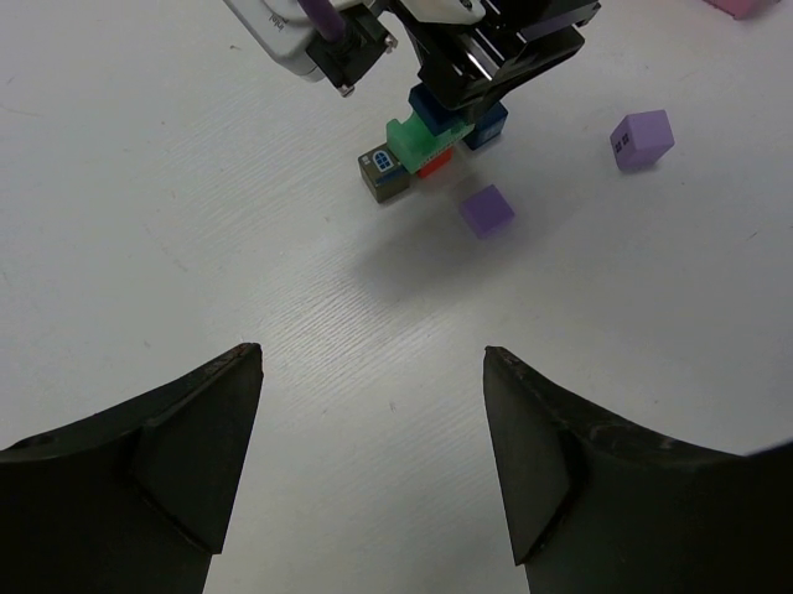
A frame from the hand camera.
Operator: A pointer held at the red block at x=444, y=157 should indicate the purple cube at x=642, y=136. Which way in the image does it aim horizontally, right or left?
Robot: Right
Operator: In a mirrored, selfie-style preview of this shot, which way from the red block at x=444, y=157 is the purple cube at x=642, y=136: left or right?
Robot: Left
